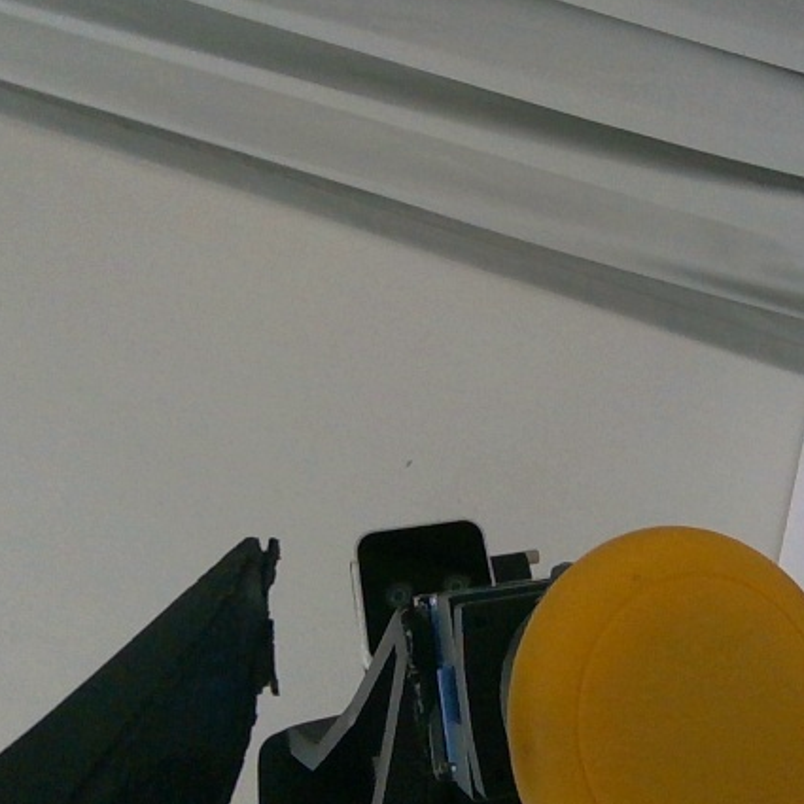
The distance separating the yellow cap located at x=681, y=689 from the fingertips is 1.3 inches.
